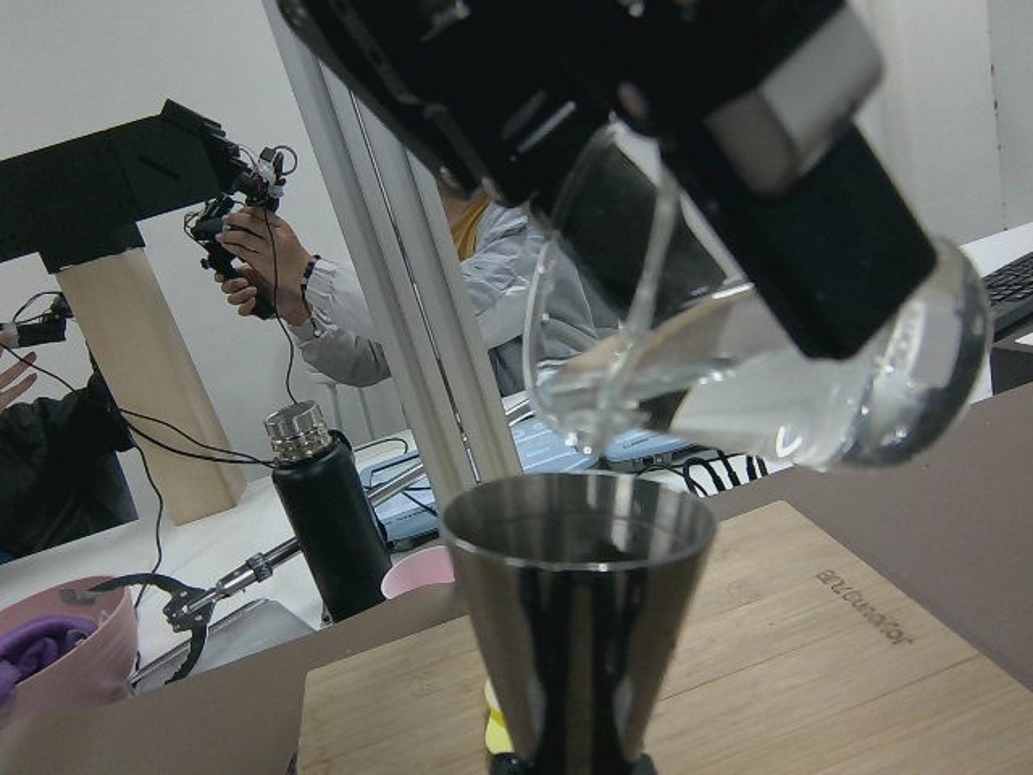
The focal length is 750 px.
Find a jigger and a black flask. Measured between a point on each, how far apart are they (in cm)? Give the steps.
Jigger: pixel (578, 622), depth ≈ 13.0 cm
Black flask: pixel (330, 519), depth ≈ 65.1 cm
Gap in the image plane ≈ 18.7 cm
Depth gap = 65.1 - 13.0 = 52.1 cm
Total distance = √(gap in the image plane² + depth gap²) = √(18.7² + 52.1²) = 55.4 cm
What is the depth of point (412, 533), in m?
0.821
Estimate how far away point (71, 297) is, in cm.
101.2
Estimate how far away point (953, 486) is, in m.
0.490
